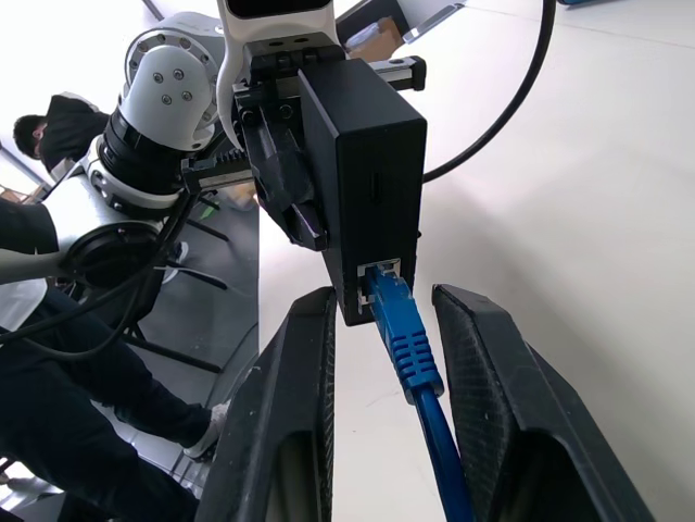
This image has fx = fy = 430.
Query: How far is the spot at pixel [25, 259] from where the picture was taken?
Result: The spot at pixel [25, 259] sits about 9.4 in away.
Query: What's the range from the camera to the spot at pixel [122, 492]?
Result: About 34.1 in.
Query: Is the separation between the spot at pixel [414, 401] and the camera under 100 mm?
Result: Yes
